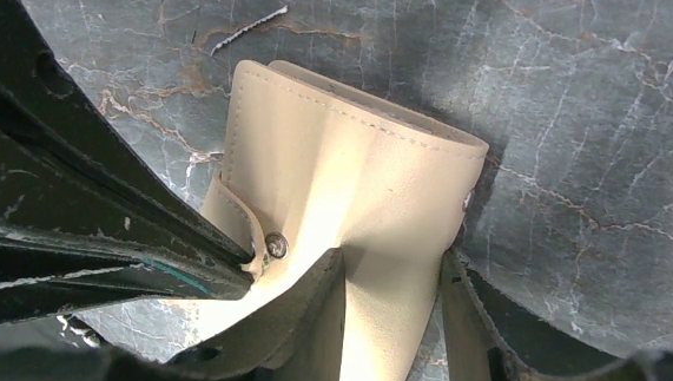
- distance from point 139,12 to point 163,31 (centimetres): 1.3
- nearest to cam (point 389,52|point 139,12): point 389,52
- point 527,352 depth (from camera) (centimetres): 7.2
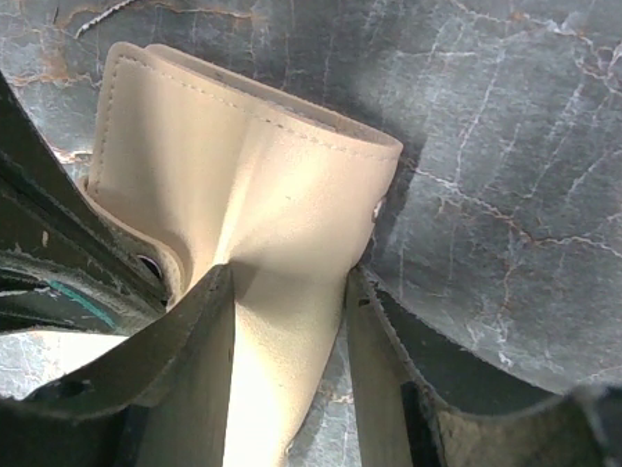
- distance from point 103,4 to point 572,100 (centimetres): 12.3
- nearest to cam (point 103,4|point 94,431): point 94,431
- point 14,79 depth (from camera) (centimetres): 18.1
